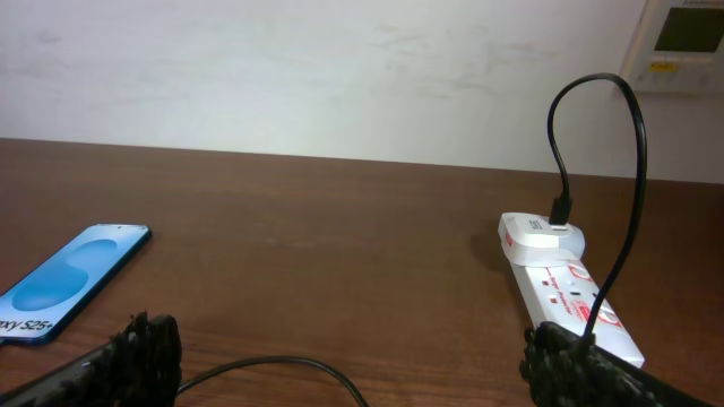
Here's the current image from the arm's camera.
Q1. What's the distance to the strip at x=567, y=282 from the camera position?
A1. 33.0 cm

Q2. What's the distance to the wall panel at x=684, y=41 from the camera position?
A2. 48.8 cm

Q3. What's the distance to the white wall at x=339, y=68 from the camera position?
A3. 55.7 cm

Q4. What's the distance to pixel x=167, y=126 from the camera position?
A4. 62.4 cm

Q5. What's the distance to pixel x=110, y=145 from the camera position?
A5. 64.7 cm

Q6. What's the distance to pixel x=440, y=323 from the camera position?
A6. 31.9 cm

